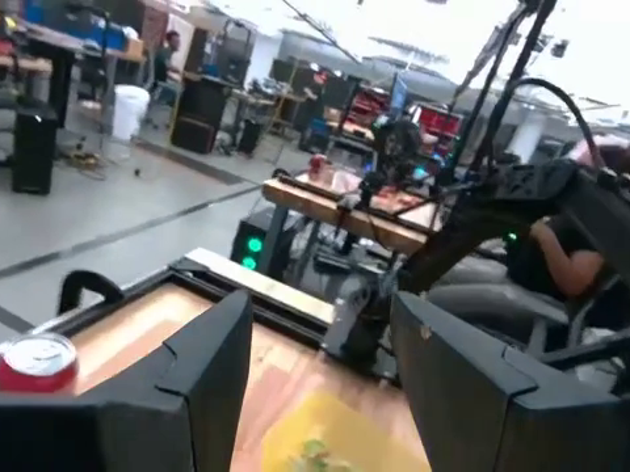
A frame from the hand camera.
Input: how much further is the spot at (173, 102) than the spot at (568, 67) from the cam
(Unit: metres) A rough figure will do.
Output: 0.9 meters
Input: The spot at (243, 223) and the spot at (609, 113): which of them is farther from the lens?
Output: The spot at (609, 113)
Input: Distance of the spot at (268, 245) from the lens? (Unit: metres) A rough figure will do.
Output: 2.0 meters
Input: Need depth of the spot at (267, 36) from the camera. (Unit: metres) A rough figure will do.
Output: 5.3 meters
